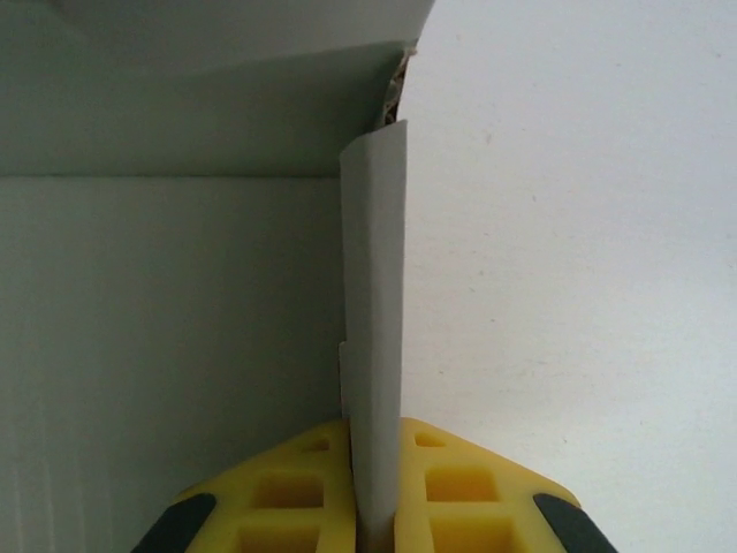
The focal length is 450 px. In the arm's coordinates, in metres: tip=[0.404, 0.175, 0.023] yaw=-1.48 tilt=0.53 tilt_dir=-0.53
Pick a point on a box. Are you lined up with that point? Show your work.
Box: pixel (203, 154)
Going straight down, the gripper lands at: (370, 441)
Gap right in the picture: about -0.033 m
Gap up in the picture: about 0.060 m
Picture right, in the arm's axes = (cos(yaw), sin(yaw)) = (cos(-1.48), sin(-1.48)) = (0.091, -0.996)
Picture up, in the arm's axes = (-sin(yaw), cos(yaw)) = (0.996, 0.091)
Move = gap right * picture right + gap up * picture up = -0.033 * (0.091, -0.996) + 0.060 * (0.996, 0.091) = (0.057, 0.038) m
New position = tip + move = (0.404, 0.175) + (0.057, 0.038) = (0.461, 0.213) m
Length of the move = sqrt(0.057^2 + 0.038^2) = 0.069 m
Lined up (within 0.02 m)? 0.069 >= 0.02, so no
